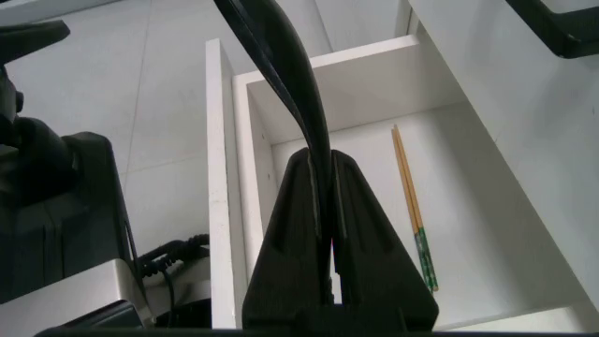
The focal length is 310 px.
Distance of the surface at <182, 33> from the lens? about 128.8 cm
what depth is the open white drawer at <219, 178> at about 26.5 cm
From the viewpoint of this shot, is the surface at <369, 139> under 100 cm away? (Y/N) Y
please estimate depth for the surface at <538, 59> about 17.7 cm
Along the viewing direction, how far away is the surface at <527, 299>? about 31.9 cm
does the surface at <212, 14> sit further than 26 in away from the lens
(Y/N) Y
